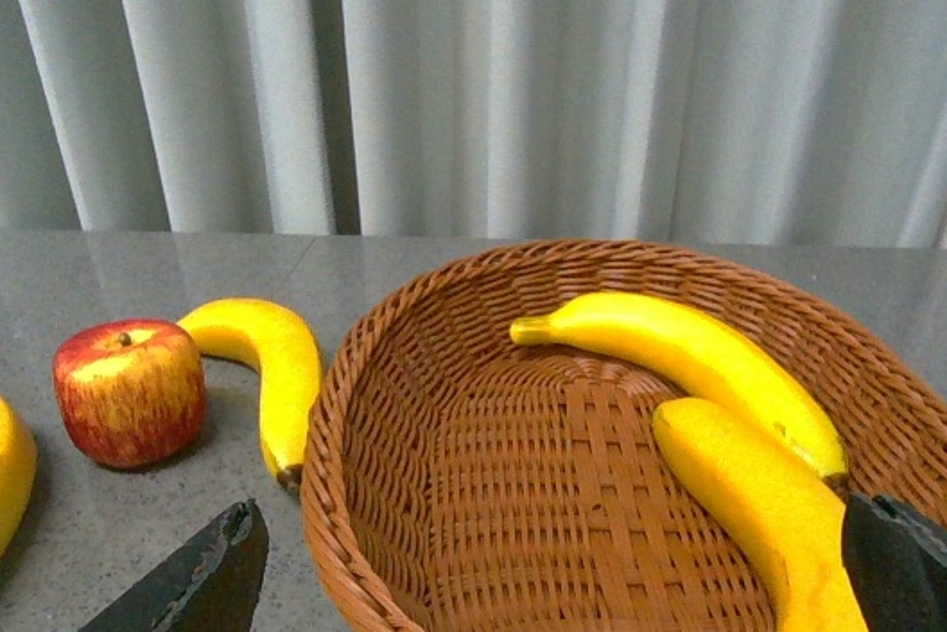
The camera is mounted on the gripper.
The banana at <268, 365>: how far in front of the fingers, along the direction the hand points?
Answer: 252 millimetres.
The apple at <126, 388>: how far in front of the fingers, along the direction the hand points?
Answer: 203 millimetres.
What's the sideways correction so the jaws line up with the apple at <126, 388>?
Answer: Left: 172 millimetres.
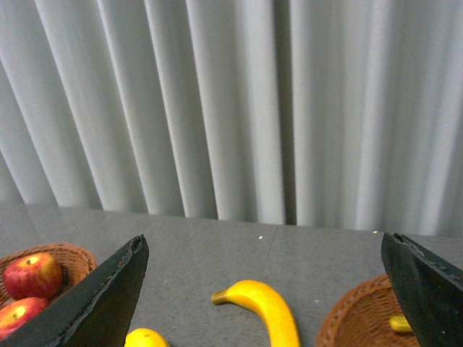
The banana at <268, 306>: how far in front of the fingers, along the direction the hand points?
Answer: 160 millimetres.
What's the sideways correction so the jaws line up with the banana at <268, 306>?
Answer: Right: 37 millimetres.
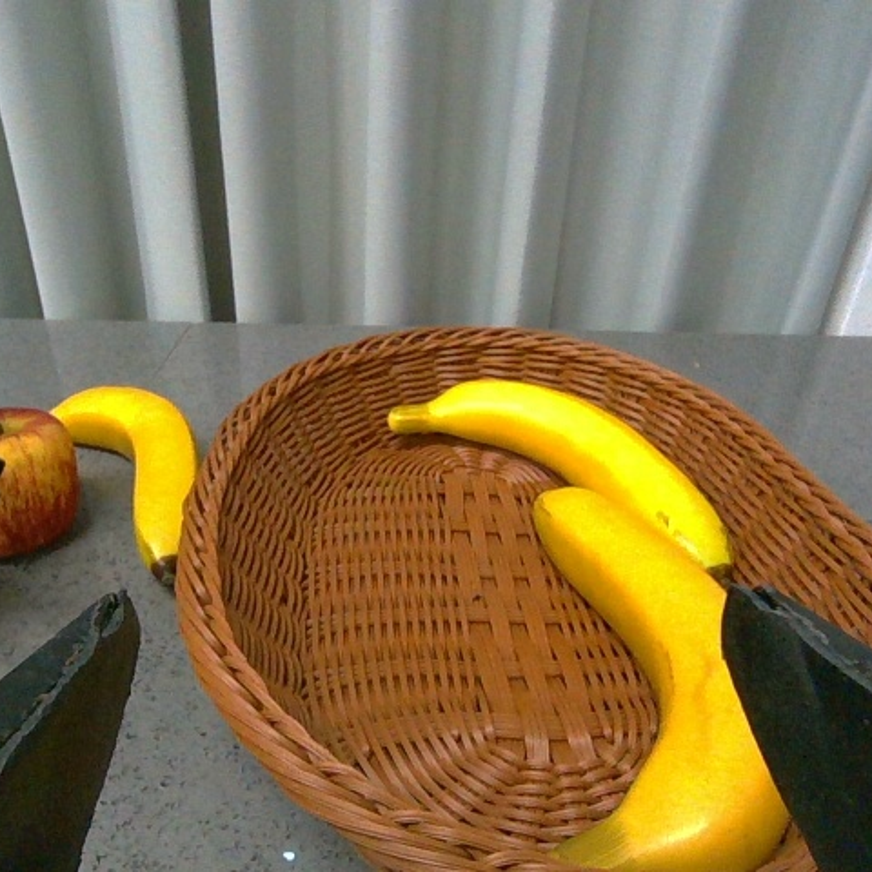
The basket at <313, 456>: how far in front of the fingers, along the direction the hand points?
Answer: 257 millimetres.
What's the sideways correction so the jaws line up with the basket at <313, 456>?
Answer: Left: 29 millimetres.
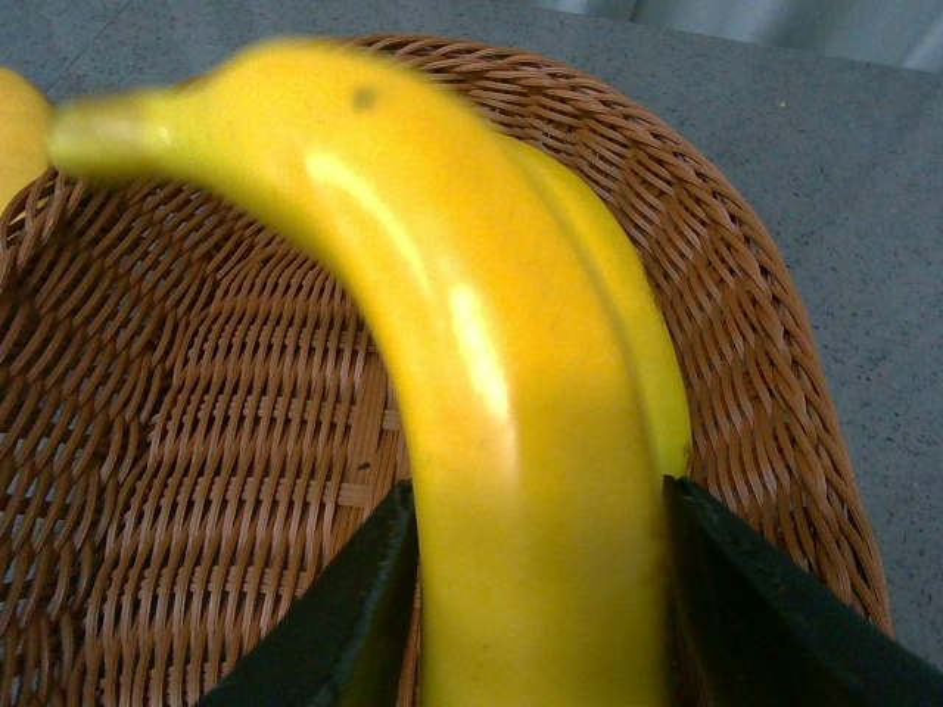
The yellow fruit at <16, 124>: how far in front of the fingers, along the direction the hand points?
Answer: 185 millimetres.
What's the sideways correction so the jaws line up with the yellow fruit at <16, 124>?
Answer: Left: 201 millimetres.
